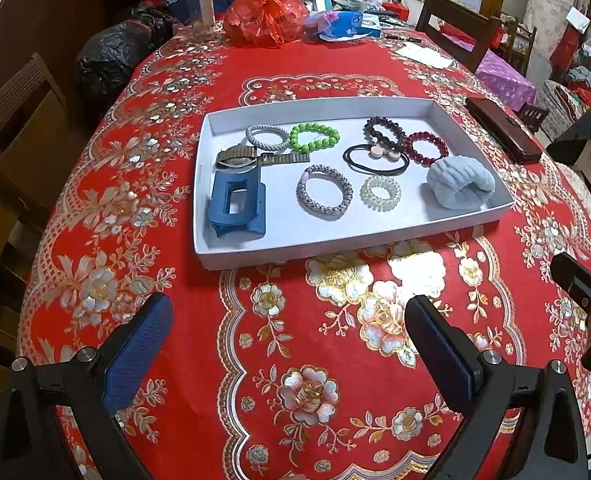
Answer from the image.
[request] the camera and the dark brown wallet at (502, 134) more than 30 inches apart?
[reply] No
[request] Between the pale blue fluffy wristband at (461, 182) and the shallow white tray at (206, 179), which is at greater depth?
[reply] shallow white tray
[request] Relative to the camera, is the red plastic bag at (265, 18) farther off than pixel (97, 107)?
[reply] No
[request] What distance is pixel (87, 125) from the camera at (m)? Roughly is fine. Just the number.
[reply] 0.66
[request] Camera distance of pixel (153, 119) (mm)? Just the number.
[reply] 376
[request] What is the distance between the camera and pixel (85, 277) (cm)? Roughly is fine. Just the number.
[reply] 23
